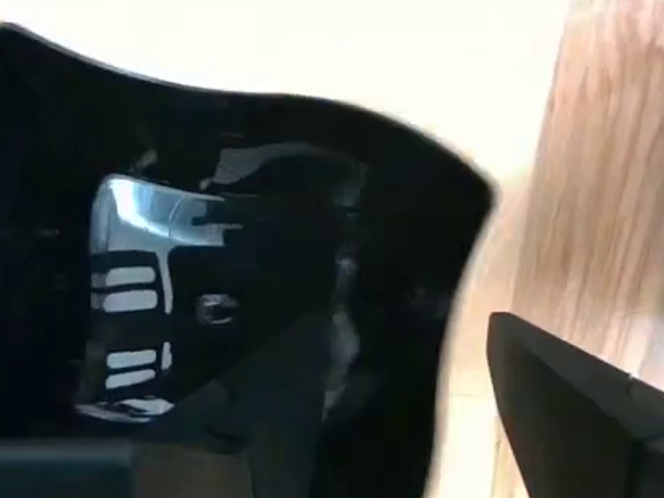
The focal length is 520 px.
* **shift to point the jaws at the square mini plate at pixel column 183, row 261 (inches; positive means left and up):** +2, +1
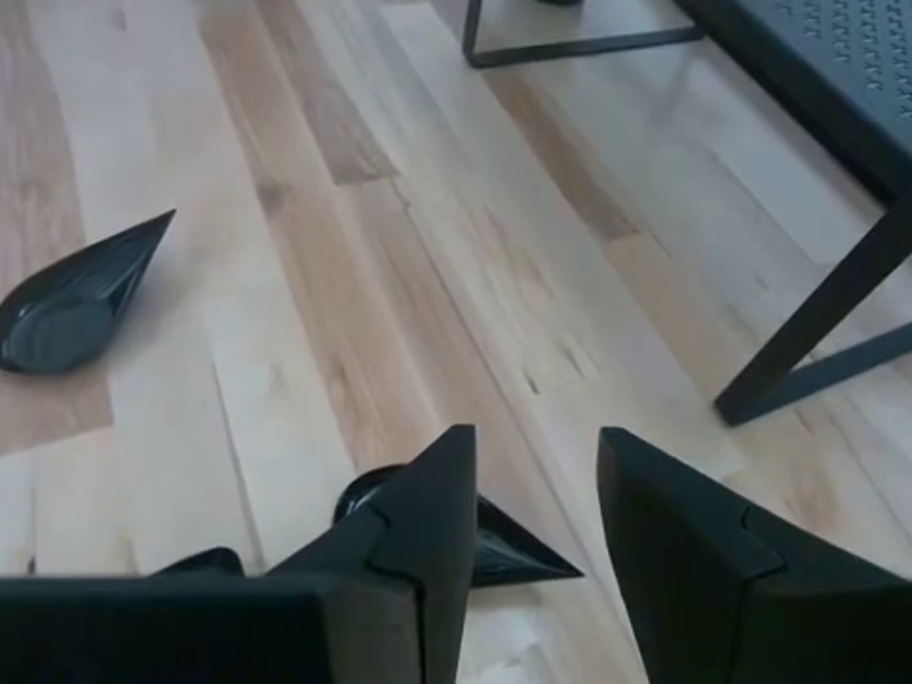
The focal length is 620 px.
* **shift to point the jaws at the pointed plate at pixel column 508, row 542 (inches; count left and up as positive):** +0, -4
